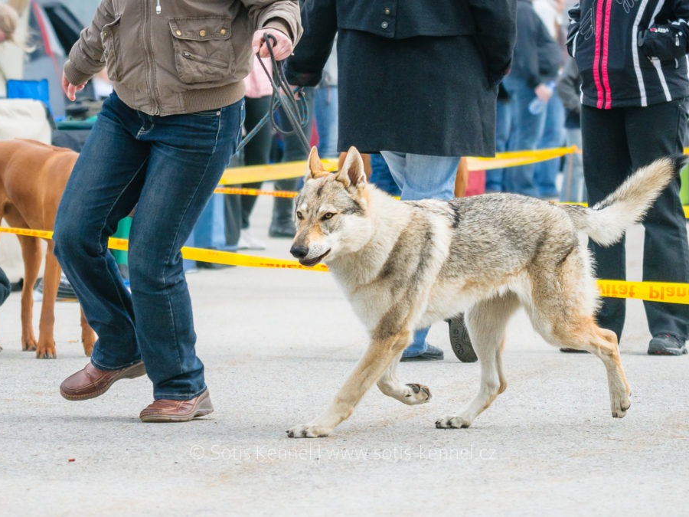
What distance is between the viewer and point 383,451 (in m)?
7.72

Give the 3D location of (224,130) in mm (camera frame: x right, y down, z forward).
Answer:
(-428, -457, 8148)

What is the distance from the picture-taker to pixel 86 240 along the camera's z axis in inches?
324

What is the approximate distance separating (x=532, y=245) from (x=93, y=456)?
6.67ft

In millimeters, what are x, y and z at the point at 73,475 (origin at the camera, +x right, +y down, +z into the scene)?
(-845, 675, 7097)

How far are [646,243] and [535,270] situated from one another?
323cm

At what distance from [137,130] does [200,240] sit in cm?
927

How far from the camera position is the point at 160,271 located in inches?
320

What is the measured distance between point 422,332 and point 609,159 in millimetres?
1360

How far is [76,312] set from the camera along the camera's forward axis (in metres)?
14.5

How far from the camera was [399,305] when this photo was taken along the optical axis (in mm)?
8250

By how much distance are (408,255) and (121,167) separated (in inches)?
43.2

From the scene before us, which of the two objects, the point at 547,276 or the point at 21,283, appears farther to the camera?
the point at 21,283

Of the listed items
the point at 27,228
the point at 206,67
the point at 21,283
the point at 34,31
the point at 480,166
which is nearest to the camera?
the point at 206,67

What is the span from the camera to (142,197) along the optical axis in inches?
318

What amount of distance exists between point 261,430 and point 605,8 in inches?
148

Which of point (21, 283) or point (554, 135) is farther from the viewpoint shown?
point (554, 135)

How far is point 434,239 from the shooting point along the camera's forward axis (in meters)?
8.52

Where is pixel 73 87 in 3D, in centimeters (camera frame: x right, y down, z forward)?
(-106, -67, 889)

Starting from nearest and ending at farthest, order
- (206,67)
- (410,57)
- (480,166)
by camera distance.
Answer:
(206,67) < (410,57) < (480,166)

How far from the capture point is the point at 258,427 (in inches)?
335

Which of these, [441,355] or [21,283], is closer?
[441,355]

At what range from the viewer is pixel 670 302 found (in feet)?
36.2
